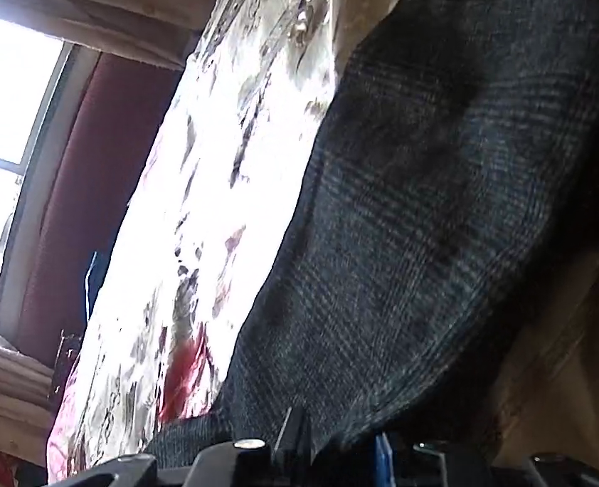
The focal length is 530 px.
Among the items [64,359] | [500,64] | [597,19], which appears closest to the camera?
[597,19]

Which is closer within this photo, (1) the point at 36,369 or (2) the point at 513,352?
(2) the point at 513,352

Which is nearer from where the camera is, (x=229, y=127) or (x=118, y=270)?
(x=229, y=127)

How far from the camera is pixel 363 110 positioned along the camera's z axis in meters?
0.230

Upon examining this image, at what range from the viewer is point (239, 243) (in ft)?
1.246

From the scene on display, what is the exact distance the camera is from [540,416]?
12.5 centimetres

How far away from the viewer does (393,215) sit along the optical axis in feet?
0.610

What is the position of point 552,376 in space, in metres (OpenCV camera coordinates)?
(0.068, 0.035, 0.128)

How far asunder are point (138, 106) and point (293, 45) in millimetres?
1845

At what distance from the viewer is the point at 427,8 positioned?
222 millimetres

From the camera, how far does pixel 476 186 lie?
0.468 ft

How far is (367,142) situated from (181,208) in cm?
39.7

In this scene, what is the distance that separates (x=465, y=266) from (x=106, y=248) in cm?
217.2

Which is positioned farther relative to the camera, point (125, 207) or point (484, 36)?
point (125, 207)

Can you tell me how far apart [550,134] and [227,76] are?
1.833ft

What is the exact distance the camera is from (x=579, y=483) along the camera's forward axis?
72 mm

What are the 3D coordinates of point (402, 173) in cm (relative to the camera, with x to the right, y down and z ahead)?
(3.8, -2.6, 19.3)

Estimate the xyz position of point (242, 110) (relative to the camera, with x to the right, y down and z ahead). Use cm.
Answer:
(-5.7, -13.3, 51.6)

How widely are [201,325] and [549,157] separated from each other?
0.312 m

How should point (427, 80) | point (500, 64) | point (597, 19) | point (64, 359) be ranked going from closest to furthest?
point (597, 19)
point (500, 64)
point (427, 80)
point (64, 359)

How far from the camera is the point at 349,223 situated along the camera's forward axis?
214 mm

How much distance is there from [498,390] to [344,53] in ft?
0.706

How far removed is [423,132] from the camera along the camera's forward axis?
0.631ft
